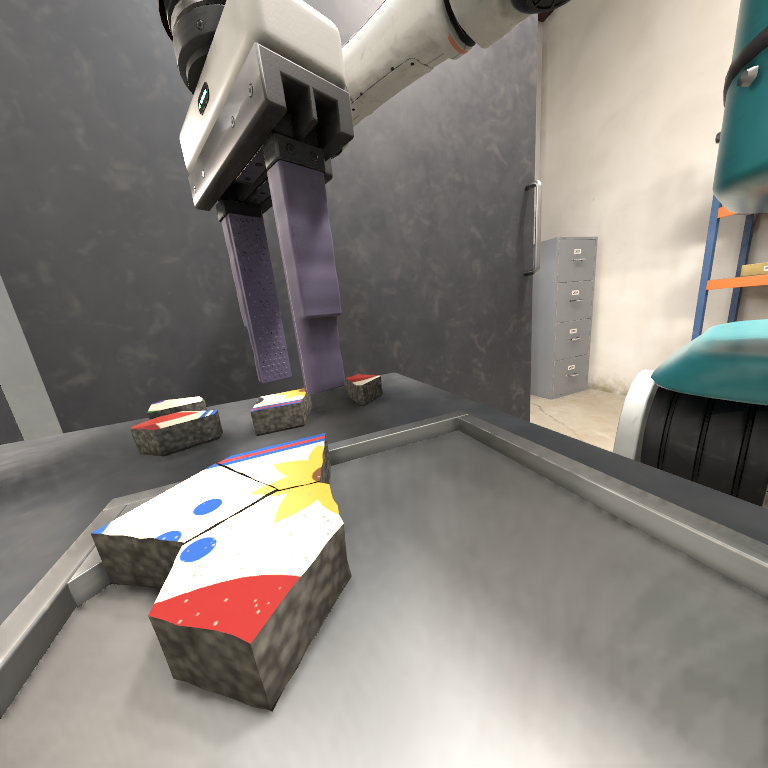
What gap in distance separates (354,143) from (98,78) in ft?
1.293

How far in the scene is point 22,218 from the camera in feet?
1.420

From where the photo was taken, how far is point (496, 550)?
0.099 m

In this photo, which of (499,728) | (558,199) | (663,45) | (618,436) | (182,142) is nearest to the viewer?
(499,728)

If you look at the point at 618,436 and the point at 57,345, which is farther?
the point at 57,345

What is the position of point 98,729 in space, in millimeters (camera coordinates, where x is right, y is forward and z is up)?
(-63, 64, -77)

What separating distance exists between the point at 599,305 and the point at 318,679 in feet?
10.425

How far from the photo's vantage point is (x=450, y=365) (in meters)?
0.737

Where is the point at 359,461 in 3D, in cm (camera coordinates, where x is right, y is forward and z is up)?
(-1.4, 16.9, -4.5)

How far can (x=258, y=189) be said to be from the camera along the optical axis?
0.189 m

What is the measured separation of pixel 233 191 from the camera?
0.200m

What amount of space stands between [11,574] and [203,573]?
117 millimetres

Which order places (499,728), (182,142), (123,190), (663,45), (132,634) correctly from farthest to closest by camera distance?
(663,45), (123,190), (182,142), (132,634), (499,728)

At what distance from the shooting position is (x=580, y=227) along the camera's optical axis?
2534 millimetres

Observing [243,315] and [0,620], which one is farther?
[243,315]

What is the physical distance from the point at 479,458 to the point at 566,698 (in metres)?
0.102

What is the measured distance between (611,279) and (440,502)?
3068 mm

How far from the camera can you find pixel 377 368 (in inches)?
26.41

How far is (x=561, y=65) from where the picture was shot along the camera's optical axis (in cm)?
244.0

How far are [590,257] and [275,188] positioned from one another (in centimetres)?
301.7

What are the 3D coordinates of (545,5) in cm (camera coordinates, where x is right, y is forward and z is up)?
(14.0, 24.9, 32.8)

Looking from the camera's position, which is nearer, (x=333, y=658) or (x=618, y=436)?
(x=333, y=658)

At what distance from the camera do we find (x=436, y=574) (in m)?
0.092
